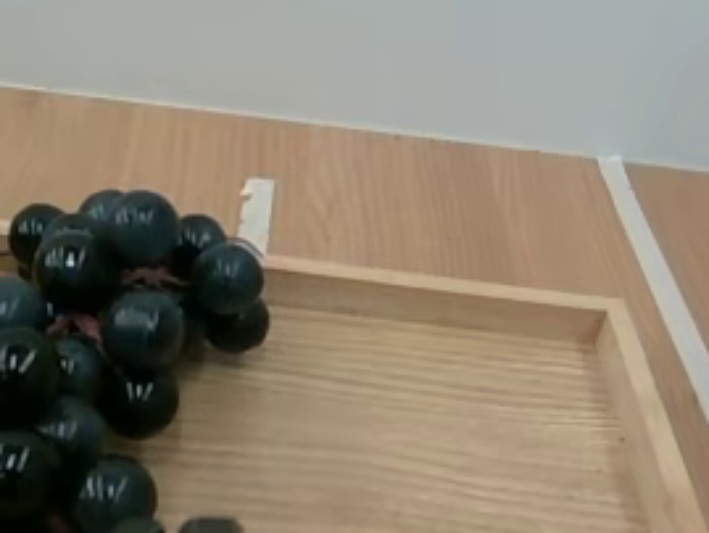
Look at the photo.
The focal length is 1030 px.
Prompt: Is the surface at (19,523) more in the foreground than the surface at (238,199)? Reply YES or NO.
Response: YES

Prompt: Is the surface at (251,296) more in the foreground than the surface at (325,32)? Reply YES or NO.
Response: YES

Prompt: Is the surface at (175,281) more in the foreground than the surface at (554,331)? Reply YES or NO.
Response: YES

